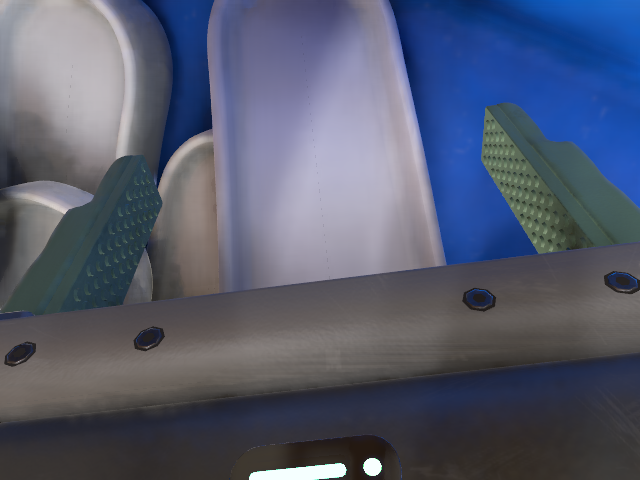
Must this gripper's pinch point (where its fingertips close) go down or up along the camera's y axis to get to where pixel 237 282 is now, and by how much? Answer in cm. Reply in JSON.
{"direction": "down", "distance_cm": 4.5}

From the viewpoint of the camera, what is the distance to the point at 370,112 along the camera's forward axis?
20.7 centimetres

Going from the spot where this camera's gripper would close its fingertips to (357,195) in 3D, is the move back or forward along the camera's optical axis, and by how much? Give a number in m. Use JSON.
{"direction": "forward", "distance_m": 0.043}

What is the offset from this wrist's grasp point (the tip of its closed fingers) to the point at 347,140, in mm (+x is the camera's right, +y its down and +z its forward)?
(13, -15, 44)

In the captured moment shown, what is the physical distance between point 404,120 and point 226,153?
74mm

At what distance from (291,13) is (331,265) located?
0.117m

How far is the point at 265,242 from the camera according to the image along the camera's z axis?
8.05 inches

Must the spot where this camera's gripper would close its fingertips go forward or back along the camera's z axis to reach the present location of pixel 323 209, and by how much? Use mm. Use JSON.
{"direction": "forward", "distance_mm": 43}

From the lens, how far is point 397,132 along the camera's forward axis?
202 millimetres

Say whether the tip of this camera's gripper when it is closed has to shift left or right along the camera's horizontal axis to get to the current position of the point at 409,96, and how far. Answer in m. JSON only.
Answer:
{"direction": "right", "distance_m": 0.038}

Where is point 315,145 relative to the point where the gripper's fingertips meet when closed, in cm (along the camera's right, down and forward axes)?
(0.0, -1.3, 4.4)

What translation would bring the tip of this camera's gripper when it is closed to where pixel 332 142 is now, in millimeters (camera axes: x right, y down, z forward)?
(7, -14, 44)

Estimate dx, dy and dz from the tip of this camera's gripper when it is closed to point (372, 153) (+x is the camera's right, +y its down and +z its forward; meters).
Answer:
(0.024, -0.009, 0.044)

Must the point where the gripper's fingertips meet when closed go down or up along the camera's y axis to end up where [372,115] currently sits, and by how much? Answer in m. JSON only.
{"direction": "up", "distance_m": 0.026}

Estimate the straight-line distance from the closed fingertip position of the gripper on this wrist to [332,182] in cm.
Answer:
4.4

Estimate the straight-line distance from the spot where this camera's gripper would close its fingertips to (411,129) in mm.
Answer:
53

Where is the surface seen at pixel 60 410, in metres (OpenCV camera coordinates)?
(-0.036, 0.024, 0.067)

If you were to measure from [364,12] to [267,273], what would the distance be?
125 mm

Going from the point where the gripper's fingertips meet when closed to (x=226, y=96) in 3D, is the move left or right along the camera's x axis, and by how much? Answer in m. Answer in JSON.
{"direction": "left", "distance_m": 0.038}

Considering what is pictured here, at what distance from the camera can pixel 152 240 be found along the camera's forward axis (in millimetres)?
268
